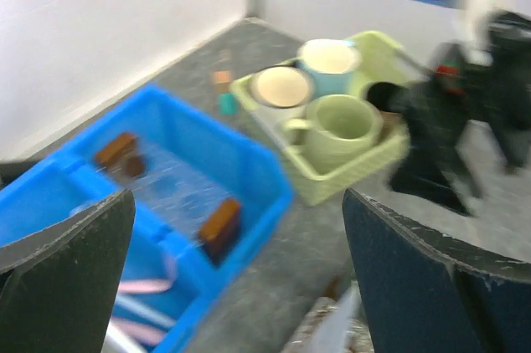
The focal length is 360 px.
* **sideways move to the brown block at pixel (218, 233):** 2.4cm to the left
* **sideways move to the mug at pixel (342, 125):** 15.5cm to the right
* **sideways move to the pale green basket at pixel (317, 186):** 9.4cm to the right
* **the pale green basket at pixel (317, 186) along-axis offset from fingertips:** 17.1cm
